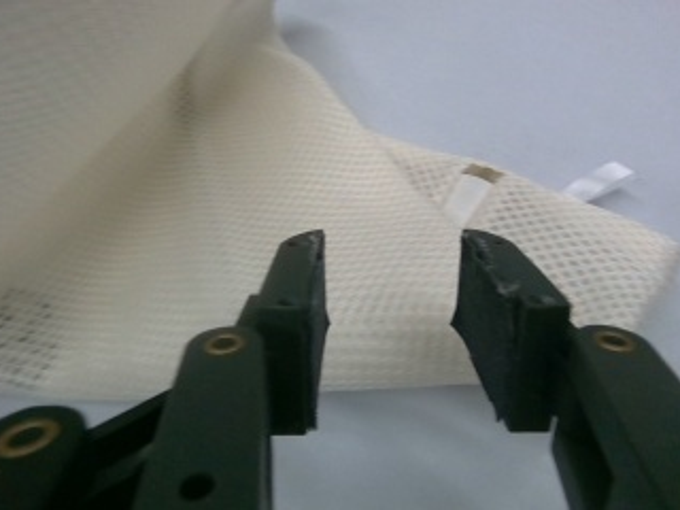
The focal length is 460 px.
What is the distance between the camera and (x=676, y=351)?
14.2 centimetres

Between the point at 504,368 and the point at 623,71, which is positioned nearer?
the point at 504,368

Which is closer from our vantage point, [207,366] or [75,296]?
[207,366]

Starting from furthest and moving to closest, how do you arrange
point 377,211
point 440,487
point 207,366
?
point 377,211, point 440,487, point 207,366

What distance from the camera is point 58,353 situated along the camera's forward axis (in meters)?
0.187

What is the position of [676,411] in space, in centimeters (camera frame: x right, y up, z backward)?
(4.1, -1.9, -5.4)

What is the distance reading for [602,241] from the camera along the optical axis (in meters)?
0.158

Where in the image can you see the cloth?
(130,213)

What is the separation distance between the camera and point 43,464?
55 millimetres

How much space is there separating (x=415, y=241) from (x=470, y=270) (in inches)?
3.16

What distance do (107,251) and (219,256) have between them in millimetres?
50

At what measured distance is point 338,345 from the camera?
0.156 m

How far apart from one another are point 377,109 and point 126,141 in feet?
0.382

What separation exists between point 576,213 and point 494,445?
0.089m

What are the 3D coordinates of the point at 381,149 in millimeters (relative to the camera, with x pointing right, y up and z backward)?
(19, 47, -205)

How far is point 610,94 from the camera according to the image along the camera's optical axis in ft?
0.664

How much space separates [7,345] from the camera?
192mm

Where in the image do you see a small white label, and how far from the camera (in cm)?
[602, 181], 18.0 cm

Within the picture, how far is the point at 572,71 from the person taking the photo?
0.707 ft
